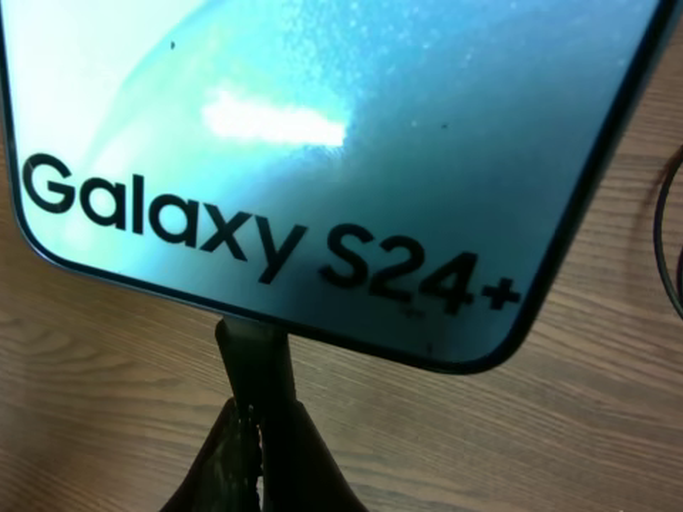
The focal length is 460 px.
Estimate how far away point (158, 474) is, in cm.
39.9
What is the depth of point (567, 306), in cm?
34.1
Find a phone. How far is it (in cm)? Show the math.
Position in the image: (312, 165)
Opposite edges: (12, 186), (595, 186)
Size in pixels = 595 - 12 = 583 px
Actual size ≈ 7.0 cm
Depth = focal length * actual size / size in pixels = 460 * 7.0 / 583 = 5.5 cm
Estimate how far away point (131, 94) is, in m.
0.053
